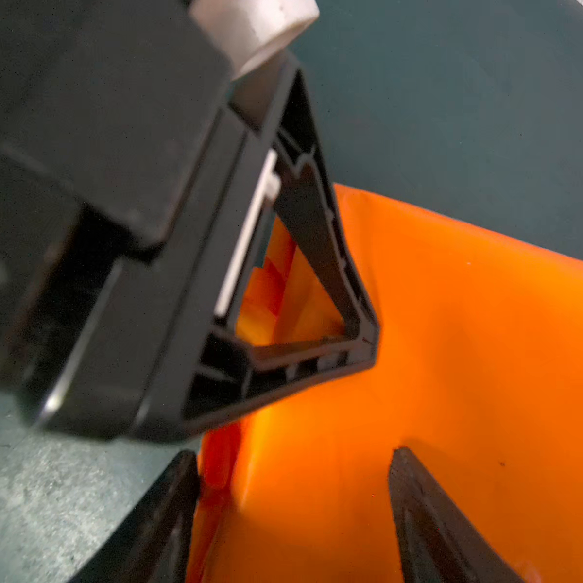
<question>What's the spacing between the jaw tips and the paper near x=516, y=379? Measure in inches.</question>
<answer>Close to 3.7 in.</answer>
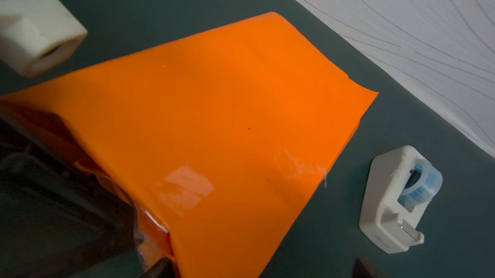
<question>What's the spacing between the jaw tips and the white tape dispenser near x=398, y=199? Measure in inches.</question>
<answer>Close to 9.2 in.</answer>
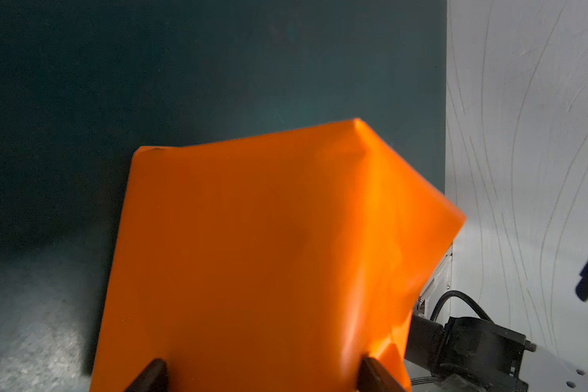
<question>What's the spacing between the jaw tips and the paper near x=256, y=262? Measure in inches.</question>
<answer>Close to 1.6 in.</answer>
